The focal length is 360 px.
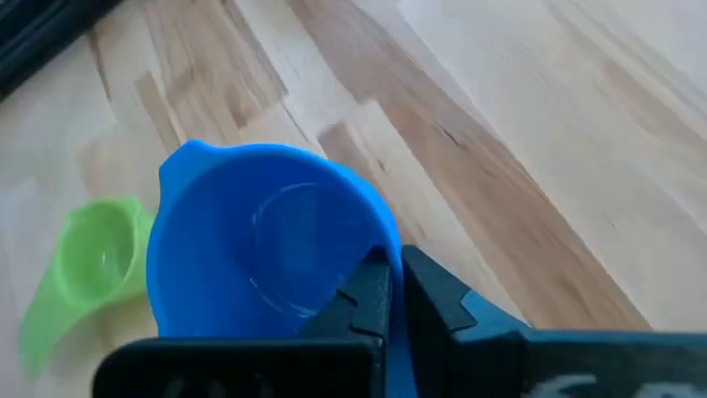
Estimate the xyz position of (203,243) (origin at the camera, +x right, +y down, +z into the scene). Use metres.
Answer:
(-0.055, 0.015, 0.125)

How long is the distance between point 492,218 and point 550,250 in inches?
1.26

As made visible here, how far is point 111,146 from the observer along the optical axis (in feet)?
0.92

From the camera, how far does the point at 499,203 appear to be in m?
0.19

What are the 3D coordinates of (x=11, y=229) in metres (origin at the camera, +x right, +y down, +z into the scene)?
(-0.290, 0.024, 0.294)

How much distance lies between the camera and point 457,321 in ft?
0.20

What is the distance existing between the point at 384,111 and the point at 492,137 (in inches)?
2.57

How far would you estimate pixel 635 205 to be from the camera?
17.3cm

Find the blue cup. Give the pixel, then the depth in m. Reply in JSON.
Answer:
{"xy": [265, 260], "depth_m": 0.145}

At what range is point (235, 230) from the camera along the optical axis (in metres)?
0.14

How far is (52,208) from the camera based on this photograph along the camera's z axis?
0.29 metres

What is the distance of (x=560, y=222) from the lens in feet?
0.59

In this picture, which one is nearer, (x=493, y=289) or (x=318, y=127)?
(x=493, y=289)

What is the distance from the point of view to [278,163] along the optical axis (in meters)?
0.12

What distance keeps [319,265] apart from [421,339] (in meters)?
0.07

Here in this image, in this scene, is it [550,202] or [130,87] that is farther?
[130,87]

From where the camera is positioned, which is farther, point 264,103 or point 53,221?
point 53,221

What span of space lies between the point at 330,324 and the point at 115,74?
0.33 m
